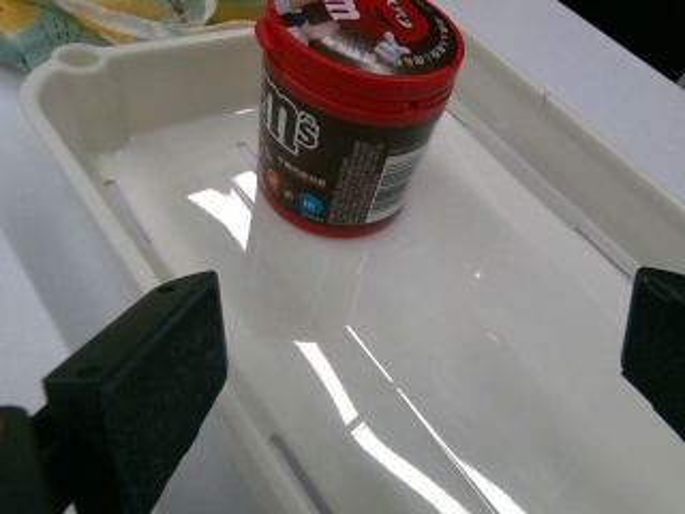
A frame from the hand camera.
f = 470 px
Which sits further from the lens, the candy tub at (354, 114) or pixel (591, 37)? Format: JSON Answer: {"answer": "pixel (591, 37)"}
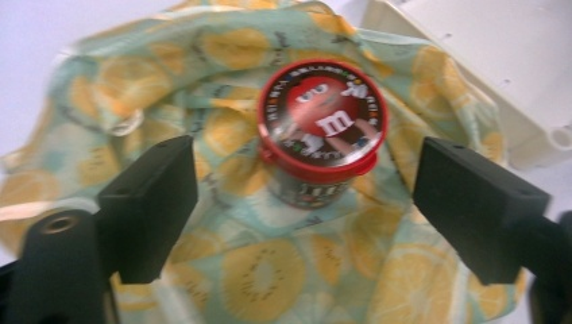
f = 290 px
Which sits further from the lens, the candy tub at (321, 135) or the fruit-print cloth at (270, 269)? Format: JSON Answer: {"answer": "fruit-print cloth"}
